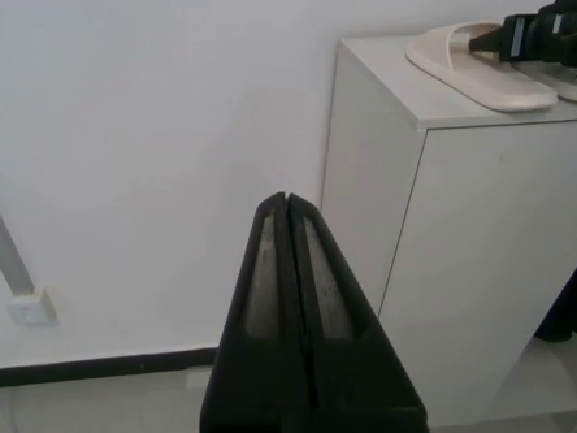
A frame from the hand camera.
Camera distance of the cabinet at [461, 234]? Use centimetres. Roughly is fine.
55cm or so.
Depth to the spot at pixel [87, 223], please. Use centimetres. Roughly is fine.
I'd say 78cm.
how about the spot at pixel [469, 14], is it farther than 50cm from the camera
yes
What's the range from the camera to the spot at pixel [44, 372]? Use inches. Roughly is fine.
About 39in from the camera.
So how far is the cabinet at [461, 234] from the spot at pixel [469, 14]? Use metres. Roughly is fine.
roughly 0.41m
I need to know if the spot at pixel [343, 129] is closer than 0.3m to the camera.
no
